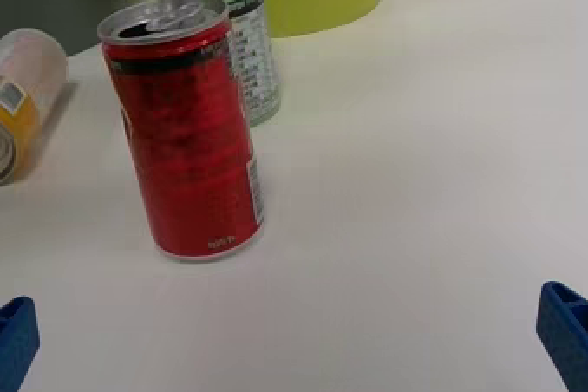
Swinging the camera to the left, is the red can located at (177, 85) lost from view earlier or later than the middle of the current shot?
later

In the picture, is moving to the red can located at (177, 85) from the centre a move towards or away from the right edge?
away from

